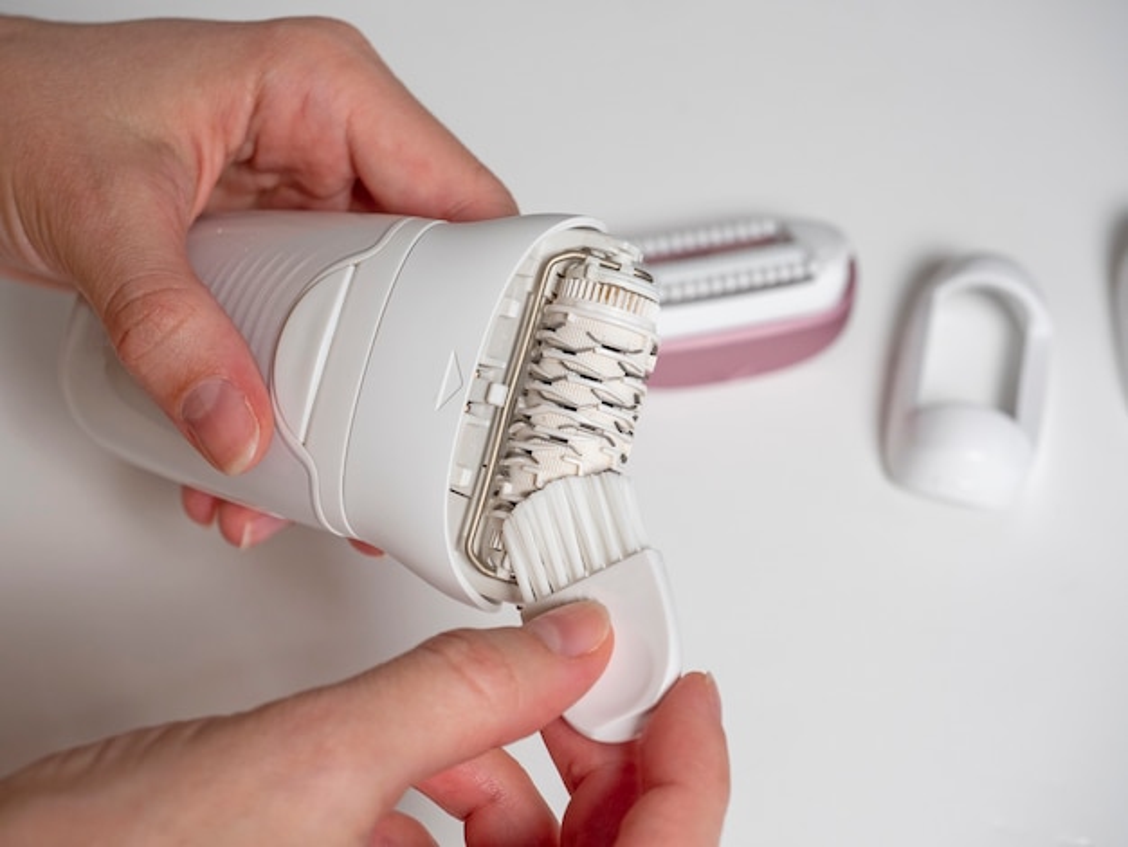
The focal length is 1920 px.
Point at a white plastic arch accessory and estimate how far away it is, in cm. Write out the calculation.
Position in the image: (966, 428)
Opposite edges: (950, 501), (995, 256)
Apparent size = √((995 − 950)² + (501 − 256)²) = 249 px
True size ≈ 4.8 cm
Depth = focal length × true size / apparent size = 1920 × 4.8 / 249 = 37.0 cm
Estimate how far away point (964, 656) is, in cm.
35.6
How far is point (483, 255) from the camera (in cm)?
28.1
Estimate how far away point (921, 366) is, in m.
0.38
